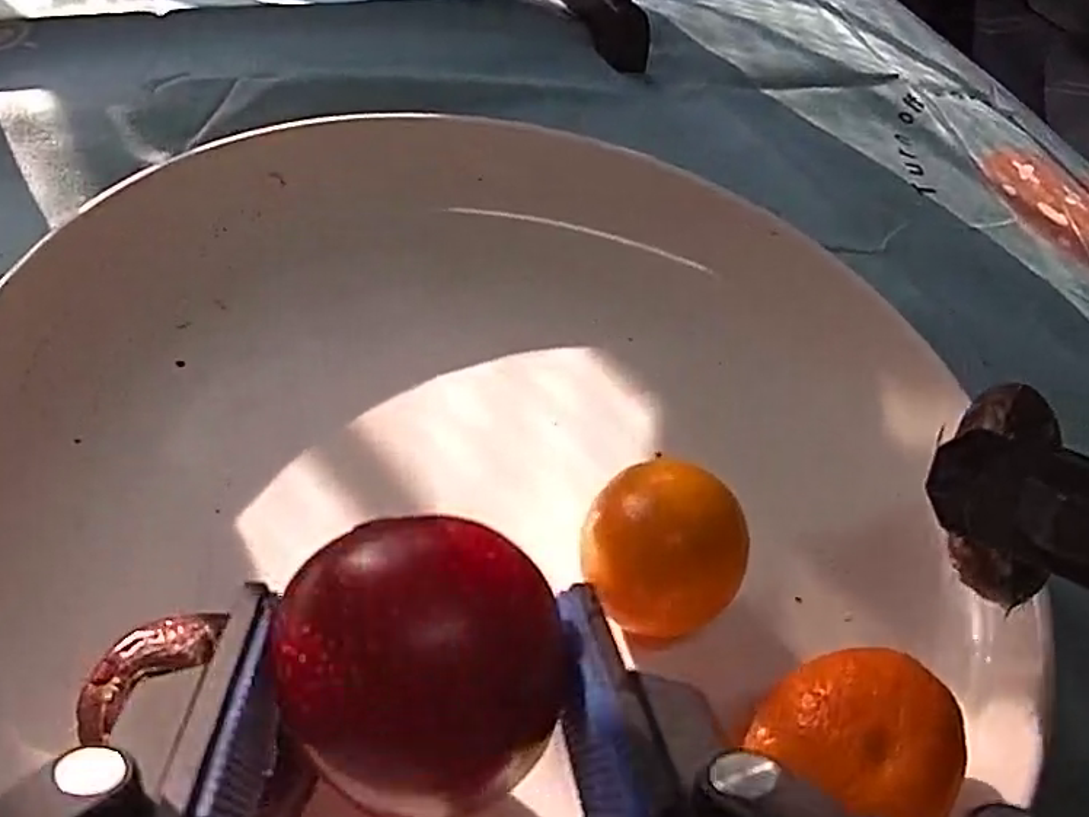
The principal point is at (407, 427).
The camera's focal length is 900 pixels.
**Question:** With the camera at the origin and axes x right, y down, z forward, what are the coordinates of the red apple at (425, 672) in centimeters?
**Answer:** (0.1, 3.3, 9.6)

